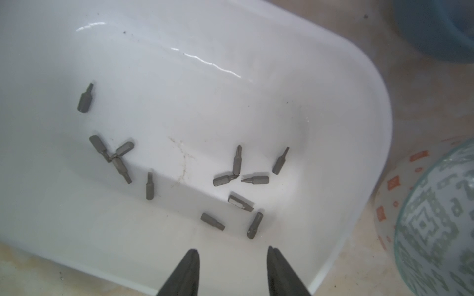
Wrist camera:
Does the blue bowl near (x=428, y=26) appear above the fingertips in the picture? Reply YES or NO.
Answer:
YES.
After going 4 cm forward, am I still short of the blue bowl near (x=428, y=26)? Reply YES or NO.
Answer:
YES.
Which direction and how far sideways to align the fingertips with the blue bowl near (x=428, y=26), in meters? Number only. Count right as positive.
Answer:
0.111
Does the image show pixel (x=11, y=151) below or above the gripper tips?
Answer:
Above.
